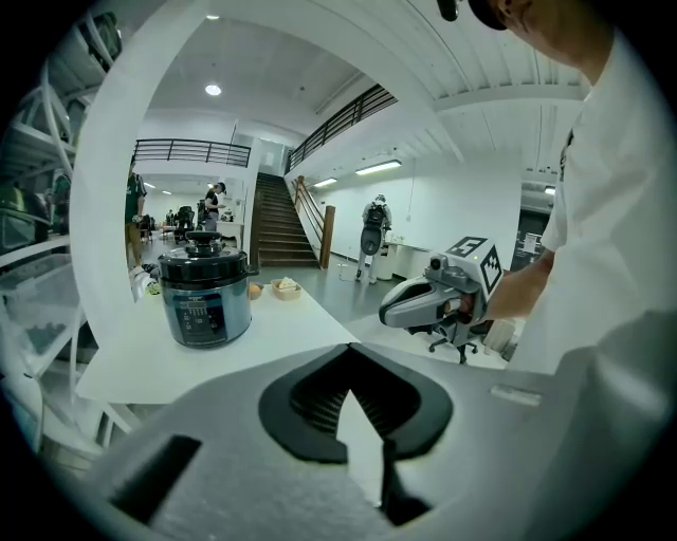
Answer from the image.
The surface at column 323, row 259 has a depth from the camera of 3.32 meters.
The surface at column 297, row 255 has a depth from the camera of 3.38 meters.
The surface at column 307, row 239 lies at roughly 3.81 meters from the camera.
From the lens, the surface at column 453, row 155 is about 2.17 meters away.
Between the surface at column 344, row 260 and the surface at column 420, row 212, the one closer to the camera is the surface at column 420, row 212.
